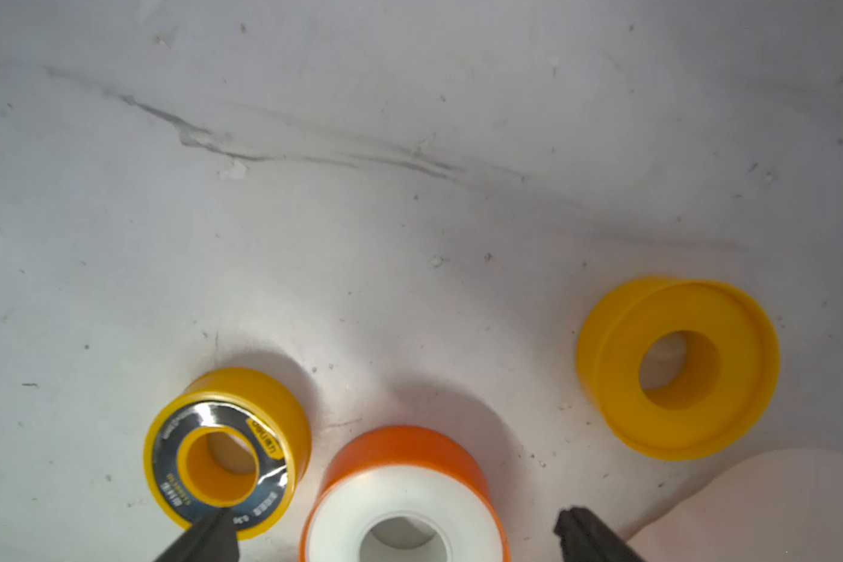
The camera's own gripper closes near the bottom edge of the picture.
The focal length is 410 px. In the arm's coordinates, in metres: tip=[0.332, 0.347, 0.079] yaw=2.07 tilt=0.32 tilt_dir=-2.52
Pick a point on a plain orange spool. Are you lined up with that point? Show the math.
Plain orange spool: at (399, 444)
Where the gripper would land: (398, 438)
Offset right in the picture ≈ 0.000 m
Offset up in the picture ≈ -0.004 m
Picture right, in the arm's axes = (cos(yaw), sin(yaw)) = (cos(2.07), sin(2.07)) = (-0.479, 0.878)
Picture up, in the arm's axes = (-sin(yaw), cos(yaw)) = (-0.878, -0.479)
Move = offset right · picture right + offset up · picture up = 0.000 · (-0.479, 0.878) + (-0.004) · (-0.878, -0.479) = (0.004, 0.002) m
Goal = tip + move = (0.332, 0.347) + (0.004, 0.002) = (0.336, 0.349) m
Length of the move = √(0.004² + 0.002²) = 0.004 m
Lined up (within 0.02 m)? 0.004 < 0.02, so yes
